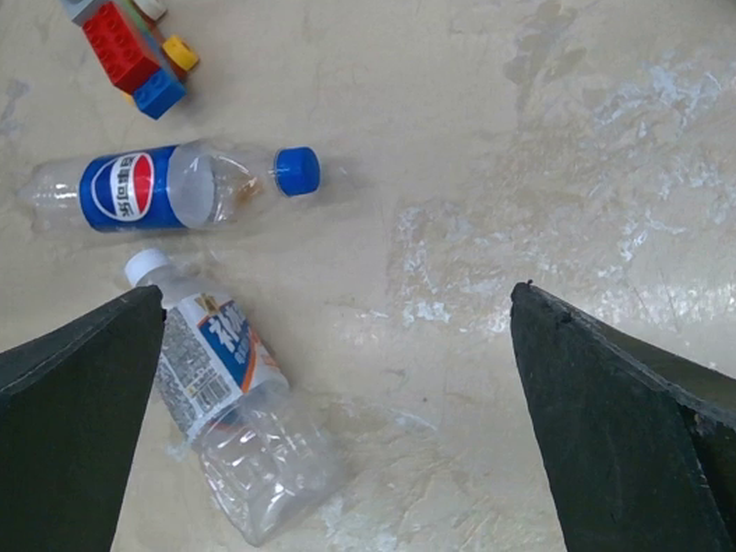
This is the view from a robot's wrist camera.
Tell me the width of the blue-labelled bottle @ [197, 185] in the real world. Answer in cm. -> 5.4
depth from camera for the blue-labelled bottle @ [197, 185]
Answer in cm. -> 39.0
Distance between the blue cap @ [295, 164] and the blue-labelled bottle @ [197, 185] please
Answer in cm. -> 6.7
